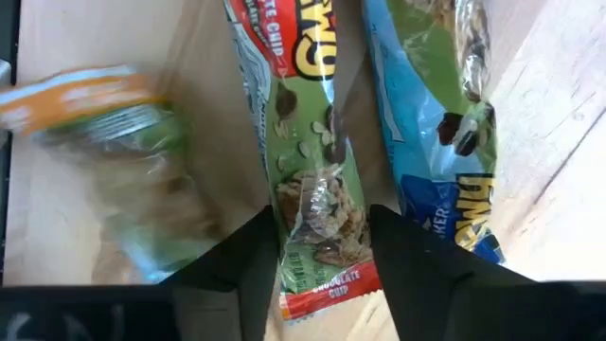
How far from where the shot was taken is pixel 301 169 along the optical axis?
81 millimetres

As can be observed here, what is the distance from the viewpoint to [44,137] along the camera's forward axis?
0.093 m

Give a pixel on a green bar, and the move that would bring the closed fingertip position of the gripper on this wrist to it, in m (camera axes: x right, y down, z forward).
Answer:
(318,180), offset (-0.006, -0.015, -0.027)

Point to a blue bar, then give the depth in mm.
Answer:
[435, 142], 79 mm

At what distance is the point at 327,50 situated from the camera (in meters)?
0.072

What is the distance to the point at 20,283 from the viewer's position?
0.119m

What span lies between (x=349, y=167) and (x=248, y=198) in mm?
41

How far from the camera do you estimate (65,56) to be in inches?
3.61

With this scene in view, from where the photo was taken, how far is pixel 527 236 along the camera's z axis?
0.118 m

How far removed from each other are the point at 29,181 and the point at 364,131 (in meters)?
0.114

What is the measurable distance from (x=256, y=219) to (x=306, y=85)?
41 millimetres

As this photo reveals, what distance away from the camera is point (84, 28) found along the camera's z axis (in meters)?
0.089

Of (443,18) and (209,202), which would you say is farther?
(209,202)

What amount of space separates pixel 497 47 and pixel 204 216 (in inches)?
4.34

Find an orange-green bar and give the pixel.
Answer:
[105, 142]

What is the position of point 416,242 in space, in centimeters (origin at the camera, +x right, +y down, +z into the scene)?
(2.9, 1.8, 7.8)

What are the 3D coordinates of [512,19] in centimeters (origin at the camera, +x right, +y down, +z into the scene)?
(6.3, -4.4, 9.1)

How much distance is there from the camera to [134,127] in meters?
0.094

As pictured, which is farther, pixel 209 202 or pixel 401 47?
pixel 209 202
